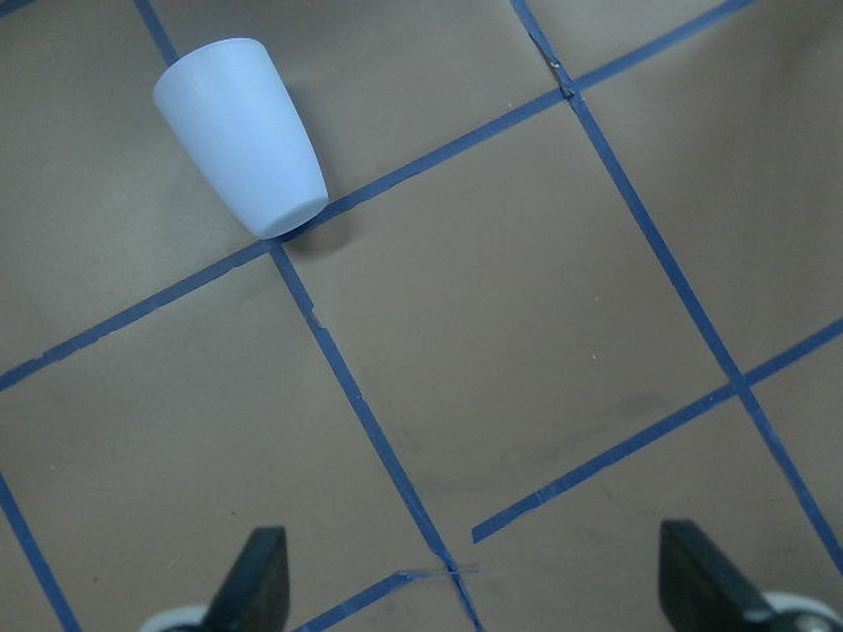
Question: How wide is the cup located at [224, 99] where the fingers would close on it? Round it.
Answer: Approx. 7 centimeters

Question: distance from camera to the cup located at [224, 99]? Round it.
Answer: Approx. 36 centimeters

